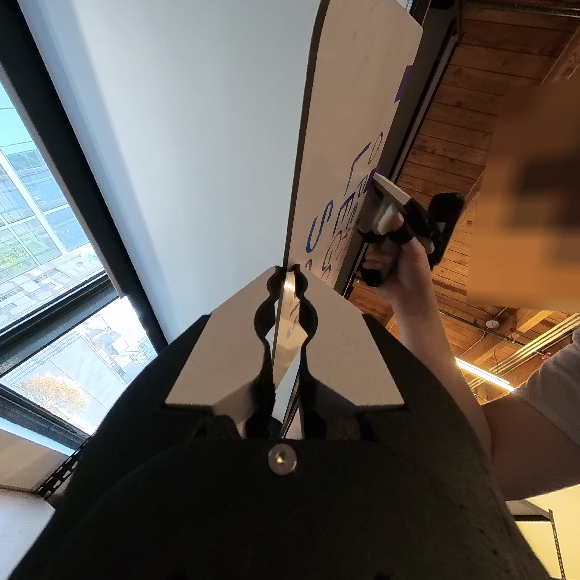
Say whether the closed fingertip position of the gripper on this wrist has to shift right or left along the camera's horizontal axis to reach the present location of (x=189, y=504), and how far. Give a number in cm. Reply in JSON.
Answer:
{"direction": "left", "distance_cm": 1.8}

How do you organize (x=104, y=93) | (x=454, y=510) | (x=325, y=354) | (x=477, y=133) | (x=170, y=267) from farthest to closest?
(x=477, y=133) → (x=170, y=267) → (x=104, y=93) → (x=325, y=354) → (x=454, y=510)

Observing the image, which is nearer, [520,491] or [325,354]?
[325,354]

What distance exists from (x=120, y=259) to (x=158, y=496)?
820 millimetres

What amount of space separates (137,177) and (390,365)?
1.938 ft

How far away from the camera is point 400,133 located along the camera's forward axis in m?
0.642

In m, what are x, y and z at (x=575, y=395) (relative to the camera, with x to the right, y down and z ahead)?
(0.359, 0.132, 0.306)

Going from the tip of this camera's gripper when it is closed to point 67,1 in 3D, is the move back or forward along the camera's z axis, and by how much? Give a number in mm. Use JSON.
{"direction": "forward", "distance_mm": 179}

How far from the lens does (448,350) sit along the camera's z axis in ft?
1.183

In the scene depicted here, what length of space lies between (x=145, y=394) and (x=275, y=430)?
0.996m

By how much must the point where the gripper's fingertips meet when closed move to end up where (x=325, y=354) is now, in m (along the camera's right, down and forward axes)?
(0.012, 0.035, -0.074)

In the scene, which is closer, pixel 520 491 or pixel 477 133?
pixel 520 491

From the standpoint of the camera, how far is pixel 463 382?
35.8cm

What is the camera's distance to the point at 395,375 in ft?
0.234

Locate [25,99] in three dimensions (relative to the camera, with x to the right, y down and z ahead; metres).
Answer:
(-0.461, -0.332, 0.423)

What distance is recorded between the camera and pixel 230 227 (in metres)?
0.458

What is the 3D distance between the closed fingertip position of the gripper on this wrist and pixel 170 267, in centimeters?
59.0

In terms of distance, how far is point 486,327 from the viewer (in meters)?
3.362

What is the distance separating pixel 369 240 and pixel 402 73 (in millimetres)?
187

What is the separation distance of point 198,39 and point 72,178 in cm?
44.1

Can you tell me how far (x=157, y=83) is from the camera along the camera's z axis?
34.7cm

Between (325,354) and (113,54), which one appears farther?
(113,54)

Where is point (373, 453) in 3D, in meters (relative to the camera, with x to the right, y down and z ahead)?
(0.017, 0.034, 0.051)

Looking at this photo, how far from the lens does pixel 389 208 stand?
309mm

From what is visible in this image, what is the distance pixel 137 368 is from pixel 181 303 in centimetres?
56.1

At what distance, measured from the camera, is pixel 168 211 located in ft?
1.670

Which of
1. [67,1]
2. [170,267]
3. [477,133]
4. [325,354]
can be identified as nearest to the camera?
[325,354]
